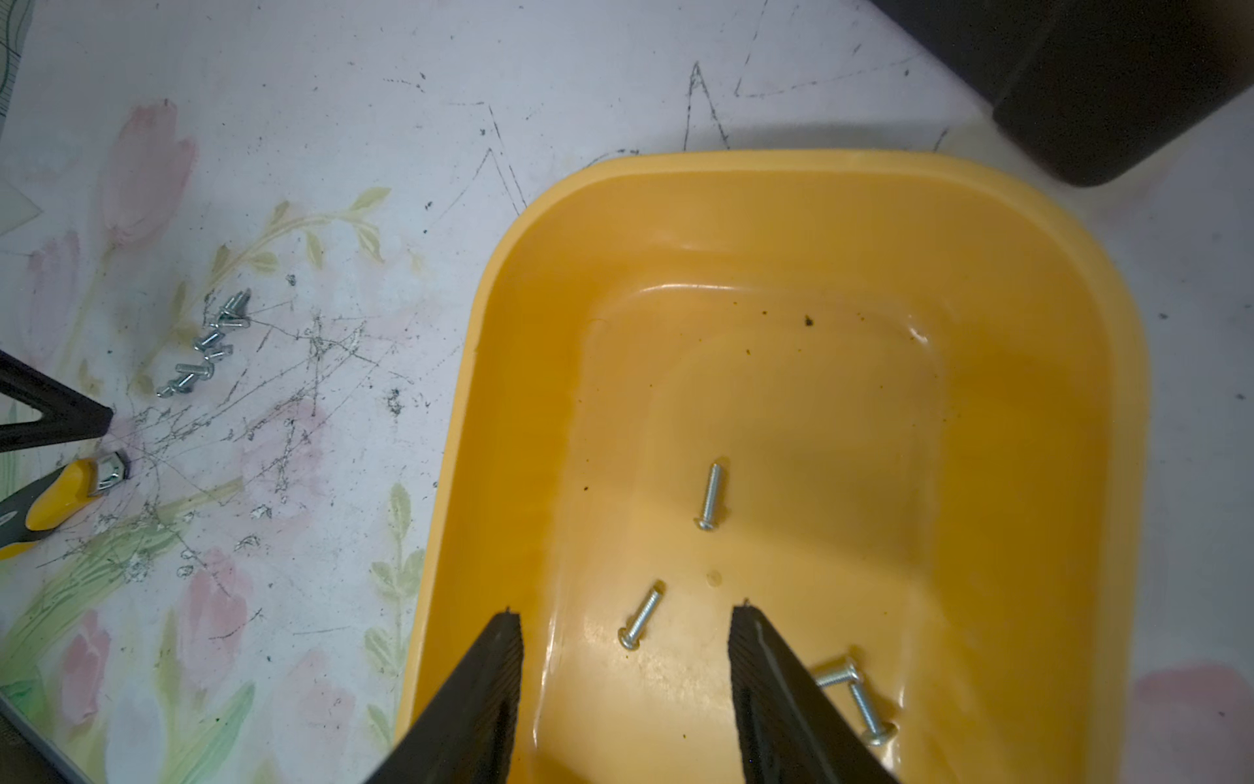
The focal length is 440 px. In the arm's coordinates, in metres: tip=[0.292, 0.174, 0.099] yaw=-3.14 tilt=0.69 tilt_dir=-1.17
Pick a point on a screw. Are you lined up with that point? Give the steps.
Screw: pixel (629, 635)
Where the gripper would land if it went straight down: (686, 557)
Offset right in the image: about -0.023 m
Offset up in the image: about -0.028 m
Image right, in the arm's axes = (cos(yaw), sin(yaw)) = (cos(-3.14), sin(-3.14)) = (-1.000, -0.002)
Image up, in the arm's axes = (-sin(yaw), cos(yaw)) = (0.002, -1.000)
Move = offset right * image right + offset up * image up = -0.023 * (-1.000, -0.002) + (-0.028) * (0.002, -1.000) = (0.023, 0.028) m
Goal = tip + move = (0.292, 0.174) + (0.023, 0.028) = (0.315, 0.202) m
Distance to move = sqrt(0.023^2 + 0.028^2) = 0.036 m
Lined up (within 0.02 m)? 0.036 >= 0.02, so no
